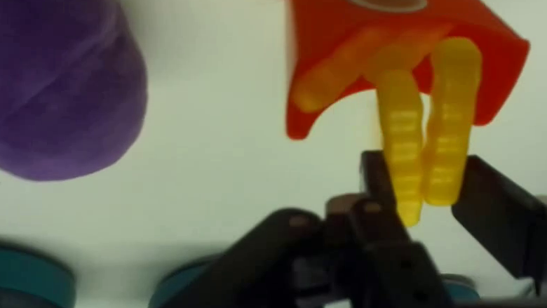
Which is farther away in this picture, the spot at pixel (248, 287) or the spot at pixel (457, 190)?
The spot at pixel (457, 190).
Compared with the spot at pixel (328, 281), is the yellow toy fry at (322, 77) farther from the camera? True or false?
True.
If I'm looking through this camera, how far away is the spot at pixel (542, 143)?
12.4 in.
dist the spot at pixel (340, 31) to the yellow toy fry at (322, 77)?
0.6 in.
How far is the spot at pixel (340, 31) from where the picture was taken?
6.3 in.
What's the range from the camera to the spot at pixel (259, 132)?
10.7 in.
